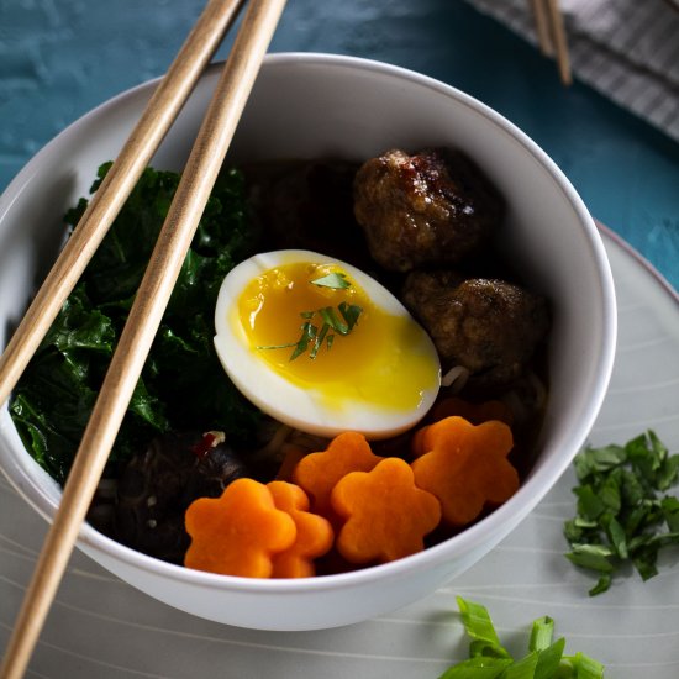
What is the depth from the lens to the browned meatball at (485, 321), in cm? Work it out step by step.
Opposite edges: (409, 310), (549, 310)
Physical span across the line of sight ≈ 3.4 cm
Span in pixels = 549 - 409 = 140 px
Focal length ≈ 1730 px
Depth = focal length × physical span / span in pixels = 1730 × 3.4 / 140 = 42.0 cm
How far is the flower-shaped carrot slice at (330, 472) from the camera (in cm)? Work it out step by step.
Opposite edges: (306, 493), (364, 436)
Physical span across the line of sight ≈ 1.9 cm
Span in pixels = √((364 - 306)² + (493 - 436)²) = 81 px
Depth = focal length × physical span / span in pixels = 1730 × 1.9 / 81 = 40.6 cm
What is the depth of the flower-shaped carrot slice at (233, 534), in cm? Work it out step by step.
Opposite edges: (185, 528), (296, 528)
Physical span across the line of sight ≈ 2.5 cm
Span in pixels = 296 - 185 = 111 px
Depth = focal length × physical span / span in pixels = 1730 × 2.5 / 111 = 39.0 cm
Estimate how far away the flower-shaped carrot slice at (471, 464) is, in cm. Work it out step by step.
Opposite edges: (459, 416), (459, 527)
Physical span across the line of sight ≈ 2.6 cm
Span in pixels = 527 - 416 = 111 px
Depth = focal length × physical span / span in pixels = 1730 × 2.6 / 111 = 40.5 cm
